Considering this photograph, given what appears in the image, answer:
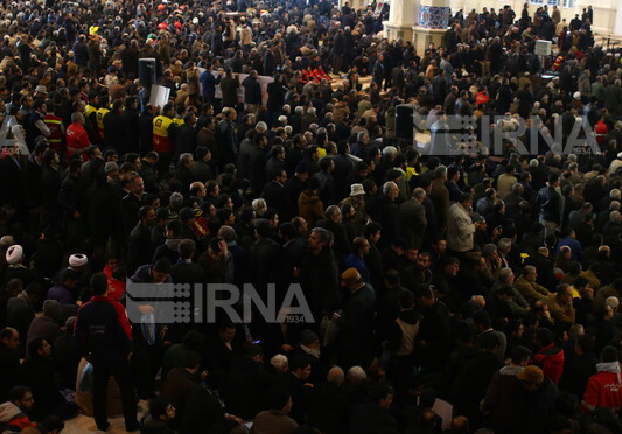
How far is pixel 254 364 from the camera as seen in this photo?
22.0 feet

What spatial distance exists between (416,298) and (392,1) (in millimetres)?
15137

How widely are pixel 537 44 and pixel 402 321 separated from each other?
42.5 ft

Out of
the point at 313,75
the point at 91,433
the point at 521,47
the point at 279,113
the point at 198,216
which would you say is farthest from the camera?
the point at 521,47

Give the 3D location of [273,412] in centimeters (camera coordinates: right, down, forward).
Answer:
(-23, 122, 618)

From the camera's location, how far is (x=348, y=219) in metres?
8.36

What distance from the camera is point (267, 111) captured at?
1398 centimetres

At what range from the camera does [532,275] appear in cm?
786

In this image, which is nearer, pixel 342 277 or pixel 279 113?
pixel 342 277

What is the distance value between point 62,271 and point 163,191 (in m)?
1.75

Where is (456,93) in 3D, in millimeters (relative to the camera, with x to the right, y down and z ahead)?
(2240, -1883, 15536)

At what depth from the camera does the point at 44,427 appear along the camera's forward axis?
589 centimetres

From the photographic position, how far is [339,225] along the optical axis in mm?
8059

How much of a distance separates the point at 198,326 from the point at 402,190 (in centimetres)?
278

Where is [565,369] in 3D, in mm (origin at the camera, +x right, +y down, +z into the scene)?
(1729, 1035, 6760)

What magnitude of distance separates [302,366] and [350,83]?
33.0ft

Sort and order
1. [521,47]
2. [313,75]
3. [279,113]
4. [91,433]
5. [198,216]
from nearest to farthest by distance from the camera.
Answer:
[91,433] → [198,216] → [279,113] → [313,75] → [521,47]

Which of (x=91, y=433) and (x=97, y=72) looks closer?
(x=91, y=433)

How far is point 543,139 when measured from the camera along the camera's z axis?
1354 centimetres

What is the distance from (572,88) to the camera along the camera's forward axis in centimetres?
1721

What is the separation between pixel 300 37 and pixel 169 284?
1391 cm

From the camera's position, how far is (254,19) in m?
23.5

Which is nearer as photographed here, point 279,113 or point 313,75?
point 279,113
